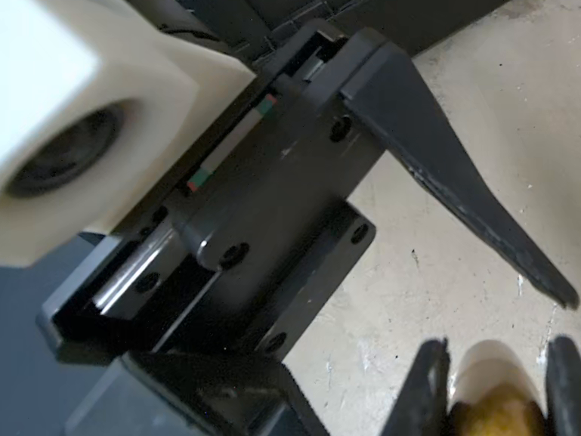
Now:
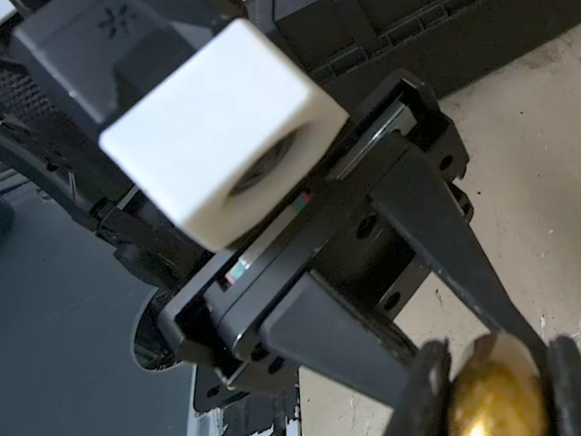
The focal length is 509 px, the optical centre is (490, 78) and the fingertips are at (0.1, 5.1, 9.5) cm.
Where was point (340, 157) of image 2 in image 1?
[240, 124]
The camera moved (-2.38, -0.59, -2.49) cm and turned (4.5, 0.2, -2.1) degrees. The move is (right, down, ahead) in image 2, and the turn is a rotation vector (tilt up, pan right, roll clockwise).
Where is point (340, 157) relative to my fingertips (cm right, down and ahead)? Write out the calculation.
Same point in image 1: (240, 124)
Lens distortion: small
Corrected for the turn = (240, 124) rotated by (-4.5, -0.2, 2.1) degrees = (233, 155)
Parallax in x = 233 - 340 = -107 px
Pixels from centre = 233 - 490 = -257 px
Depth = (focal length · move right - pixels from centre · move ahead) / parallax = (509 · (-2.38) - (-257) · (-2.49)) / (-107) = (-1211.42 - 639.93) / (-107) = -1851.35 / (-107) = 17.3 cm
Right of the camera ≈ -5.1 cm
Down from the camera ≈ 2.5 cm
From the fingertips = (right, down, depth) - fingertips = (-5.1, 2.5, 17.3) - (0.1, 5.1, 9.5) = (-5.2, -2.6, 7.8) cm
Would closing now pinch that exact spot? no
